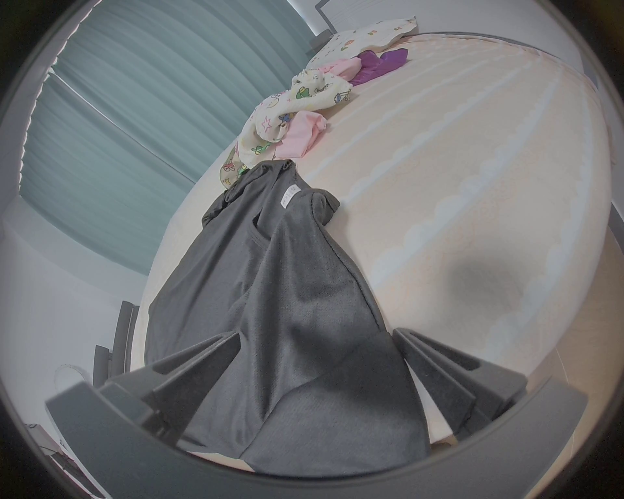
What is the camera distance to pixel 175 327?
227 millimetres

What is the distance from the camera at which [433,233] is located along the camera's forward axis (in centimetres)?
9.6

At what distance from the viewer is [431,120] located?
0.442ft

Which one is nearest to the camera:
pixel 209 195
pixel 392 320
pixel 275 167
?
pixel 392 320

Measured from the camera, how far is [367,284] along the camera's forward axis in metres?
0.107

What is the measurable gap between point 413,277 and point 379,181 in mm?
93

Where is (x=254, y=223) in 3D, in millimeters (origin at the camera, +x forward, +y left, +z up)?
(207, 73, 34)

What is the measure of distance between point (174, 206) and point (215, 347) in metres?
2.014

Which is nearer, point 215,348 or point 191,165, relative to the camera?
point 215,348

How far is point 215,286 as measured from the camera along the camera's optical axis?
209 millimetres

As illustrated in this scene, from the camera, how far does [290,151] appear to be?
0.259m

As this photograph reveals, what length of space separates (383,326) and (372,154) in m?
0.167

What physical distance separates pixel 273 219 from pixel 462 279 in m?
0.190

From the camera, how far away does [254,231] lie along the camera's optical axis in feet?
0.635

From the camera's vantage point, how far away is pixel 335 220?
5.88 inches

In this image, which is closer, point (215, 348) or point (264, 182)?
point (215, 348)

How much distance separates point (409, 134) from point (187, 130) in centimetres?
169.9

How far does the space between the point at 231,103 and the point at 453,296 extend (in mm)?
1711

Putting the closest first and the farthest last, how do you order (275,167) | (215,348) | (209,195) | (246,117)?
(215,348), (275,167), (209,195), (246,117)

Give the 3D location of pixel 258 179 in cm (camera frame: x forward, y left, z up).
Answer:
(25.9, 8.7, 11.7)

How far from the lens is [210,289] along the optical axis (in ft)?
0.703

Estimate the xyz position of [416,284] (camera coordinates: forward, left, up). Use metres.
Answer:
(0.090, -0.063, -0.020)
